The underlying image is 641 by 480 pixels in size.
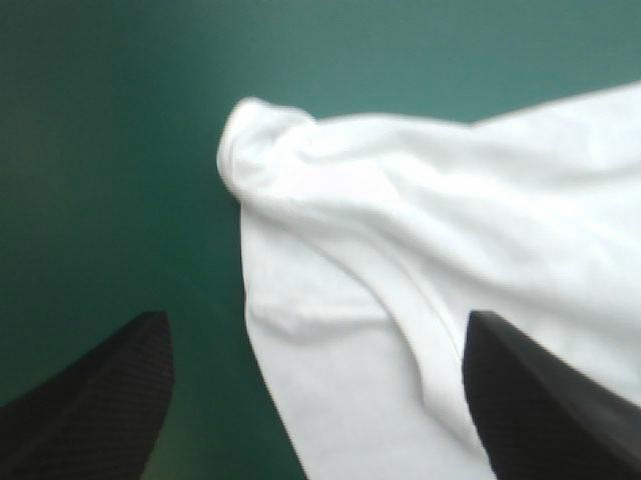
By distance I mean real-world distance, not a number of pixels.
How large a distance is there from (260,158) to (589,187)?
0.564ft

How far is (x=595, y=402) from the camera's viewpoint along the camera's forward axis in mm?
78

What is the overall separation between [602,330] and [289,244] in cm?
16.1

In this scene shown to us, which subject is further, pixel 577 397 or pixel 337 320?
pixel 337 320

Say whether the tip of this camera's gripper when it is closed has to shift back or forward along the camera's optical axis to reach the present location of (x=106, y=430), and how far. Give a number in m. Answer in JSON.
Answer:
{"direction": "back", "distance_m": 0.033}

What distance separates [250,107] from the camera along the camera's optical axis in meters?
0.270

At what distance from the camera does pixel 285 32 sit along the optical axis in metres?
0.276

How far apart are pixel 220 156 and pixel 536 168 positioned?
0.167 meters

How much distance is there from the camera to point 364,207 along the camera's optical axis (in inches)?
10.24

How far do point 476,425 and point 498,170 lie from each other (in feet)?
0.576

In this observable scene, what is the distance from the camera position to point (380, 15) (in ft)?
0.908

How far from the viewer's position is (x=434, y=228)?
0.258 metres

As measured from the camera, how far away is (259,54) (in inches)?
10.78

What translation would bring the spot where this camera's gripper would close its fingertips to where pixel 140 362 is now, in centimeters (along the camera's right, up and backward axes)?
(-3.7, 0.2, 2.0)

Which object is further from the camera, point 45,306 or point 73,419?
point 45,306

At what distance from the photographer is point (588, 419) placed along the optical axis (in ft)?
0.239

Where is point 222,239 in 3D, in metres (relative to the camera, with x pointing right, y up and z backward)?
(-0.049, -0.013, -0.258)

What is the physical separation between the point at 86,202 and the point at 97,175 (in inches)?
0.60

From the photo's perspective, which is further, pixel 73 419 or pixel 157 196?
pixel 157 196

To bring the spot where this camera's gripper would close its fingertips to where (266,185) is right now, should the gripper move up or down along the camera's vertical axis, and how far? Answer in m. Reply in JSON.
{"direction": "up", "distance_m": 0.048}

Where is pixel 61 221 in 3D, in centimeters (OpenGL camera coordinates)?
(-13.3, -0.3, -26.1)

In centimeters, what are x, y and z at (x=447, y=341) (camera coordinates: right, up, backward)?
(6.5, -6.3, -24.9)

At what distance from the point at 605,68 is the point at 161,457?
30.5cm

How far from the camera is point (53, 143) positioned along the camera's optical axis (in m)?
0.268

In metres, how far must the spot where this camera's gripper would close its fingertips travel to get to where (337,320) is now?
0.134
